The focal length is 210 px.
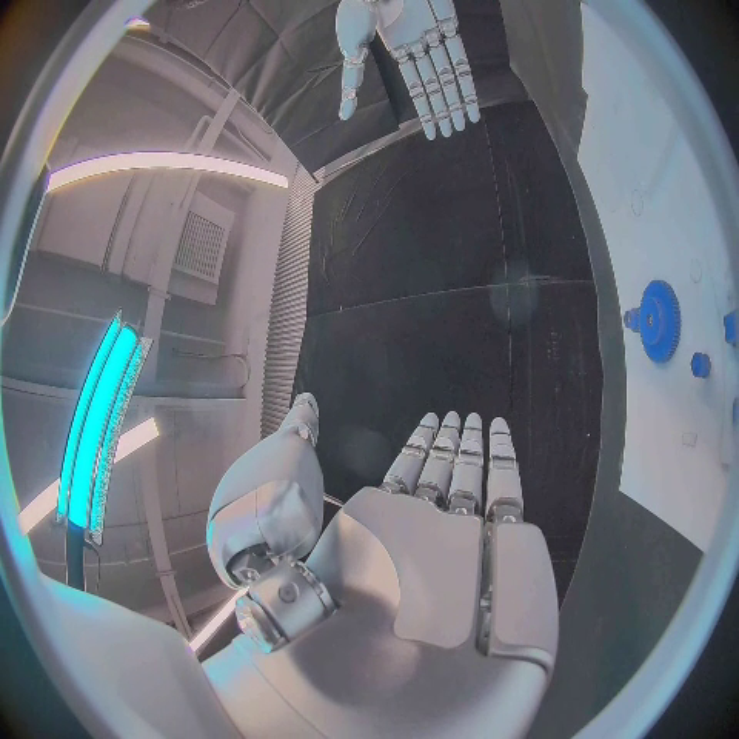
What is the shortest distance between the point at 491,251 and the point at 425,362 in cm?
42.1

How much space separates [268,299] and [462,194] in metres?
1.356

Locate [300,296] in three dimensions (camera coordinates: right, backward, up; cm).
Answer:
(-41.9, -113.9, 35.1)

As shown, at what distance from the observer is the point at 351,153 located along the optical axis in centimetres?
102.3

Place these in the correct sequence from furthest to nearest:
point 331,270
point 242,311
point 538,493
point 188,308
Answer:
1. point 242,311
2. point 188,308
3. point 331,270
4. point 538,493

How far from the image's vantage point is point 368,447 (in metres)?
0.852

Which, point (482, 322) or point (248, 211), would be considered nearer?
point (482, 322)

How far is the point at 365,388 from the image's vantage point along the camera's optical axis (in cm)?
87.7

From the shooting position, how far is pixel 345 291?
95.8cm

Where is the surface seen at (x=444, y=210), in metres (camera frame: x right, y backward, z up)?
(0.291, -0.728, 0.530)

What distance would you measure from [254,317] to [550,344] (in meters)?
1.892

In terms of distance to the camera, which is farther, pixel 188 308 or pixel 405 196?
pixel 188 308

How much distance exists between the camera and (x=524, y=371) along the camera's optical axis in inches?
23.72

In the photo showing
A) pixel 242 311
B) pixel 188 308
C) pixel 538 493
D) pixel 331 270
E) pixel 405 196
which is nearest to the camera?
pixel 538 493

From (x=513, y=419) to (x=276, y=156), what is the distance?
2752 millimetres

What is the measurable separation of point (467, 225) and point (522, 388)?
52.8 centimetres

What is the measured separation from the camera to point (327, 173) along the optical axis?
1124mm

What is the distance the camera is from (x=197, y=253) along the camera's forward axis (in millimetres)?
1252

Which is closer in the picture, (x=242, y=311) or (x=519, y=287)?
(x=519, y=287)

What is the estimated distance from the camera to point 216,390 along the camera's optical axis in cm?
143.7

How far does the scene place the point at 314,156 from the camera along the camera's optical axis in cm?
101.3

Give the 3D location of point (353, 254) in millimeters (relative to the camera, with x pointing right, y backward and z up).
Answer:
(-95, -946, 453)

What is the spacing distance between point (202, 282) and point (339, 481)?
165.1 centimetres
